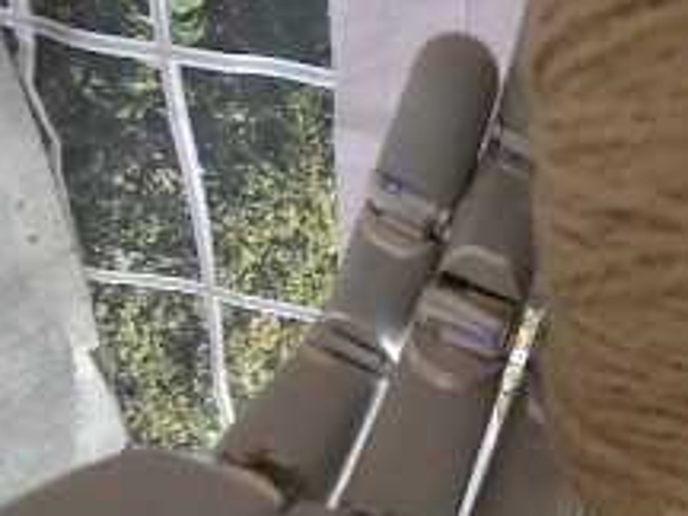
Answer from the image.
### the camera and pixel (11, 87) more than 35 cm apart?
yep

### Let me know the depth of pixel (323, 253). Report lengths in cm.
68.1 cm or so.

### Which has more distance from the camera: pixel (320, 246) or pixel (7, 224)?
The more distant is pixel (7, 224).

